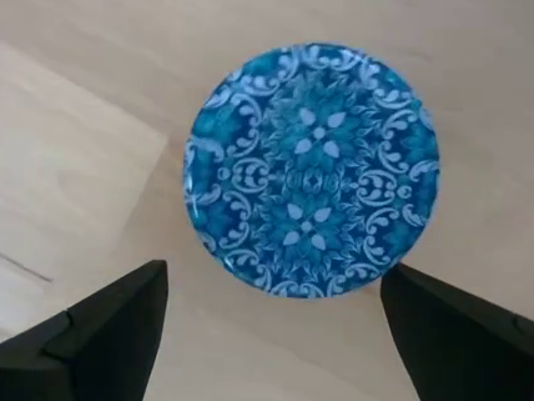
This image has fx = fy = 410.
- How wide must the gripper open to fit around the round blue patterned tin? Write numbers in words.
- fifty millimetres
